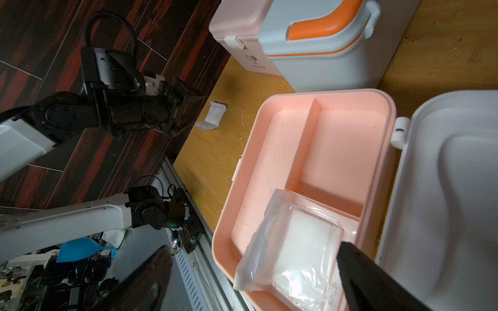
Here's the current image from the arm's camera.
the orange handle side relative to gripper (left/right) ... right
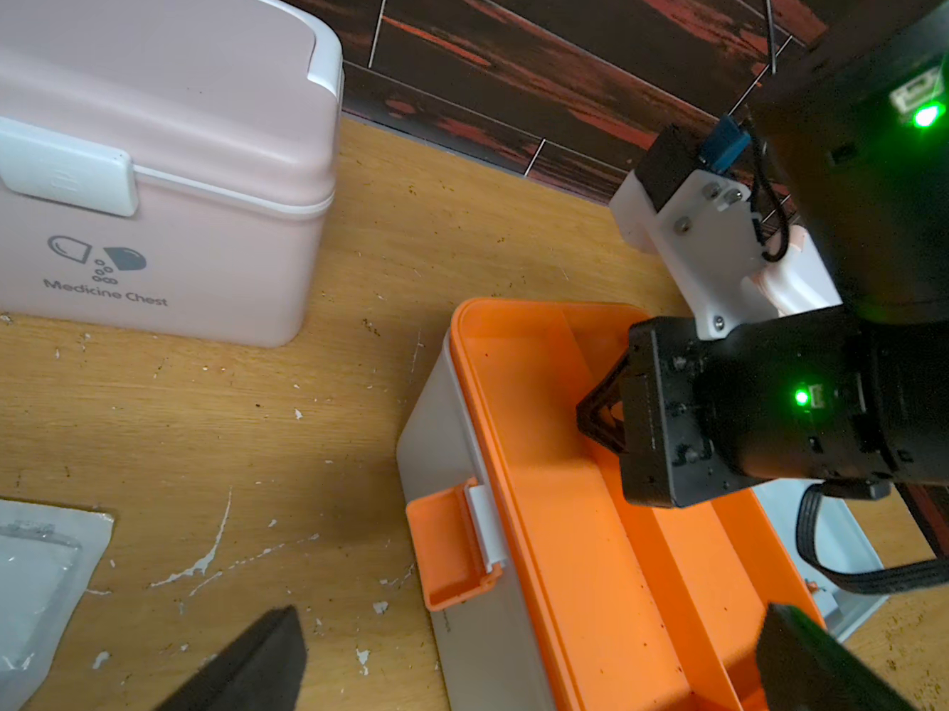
the orange handle side relative to gripper (left/right) ... left
